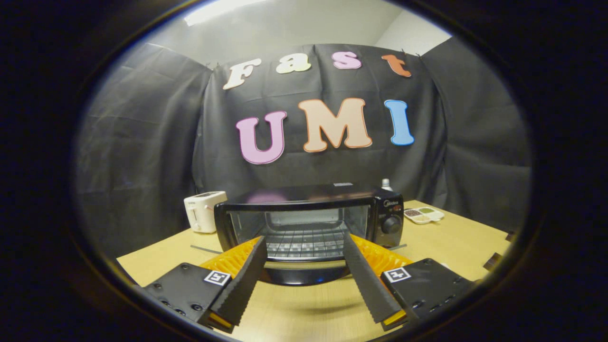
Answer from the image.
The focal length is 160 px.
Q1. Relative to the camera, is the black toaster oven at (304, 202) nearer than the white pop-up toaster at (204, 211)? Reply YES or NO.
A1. YES

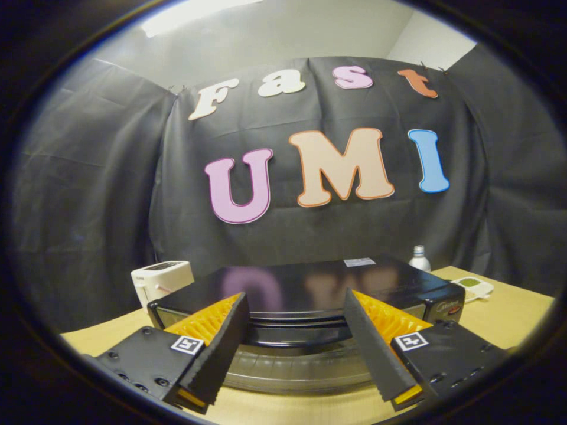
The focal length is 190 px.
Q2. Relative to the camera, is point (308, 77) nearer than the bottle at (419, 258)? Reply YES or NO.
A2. NO

